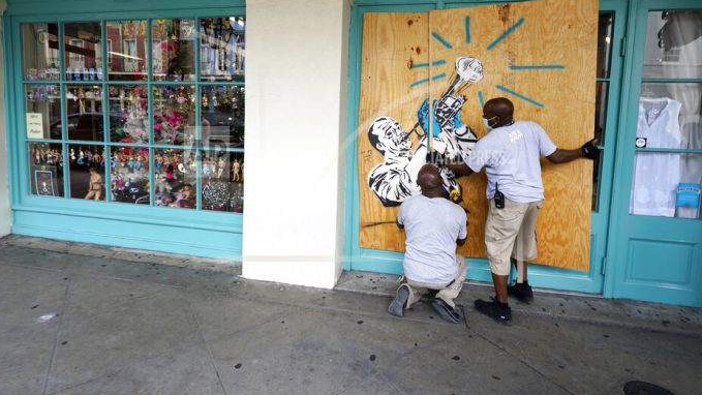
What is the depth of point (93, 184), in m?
4.36
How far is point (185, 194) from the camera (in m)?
4.13
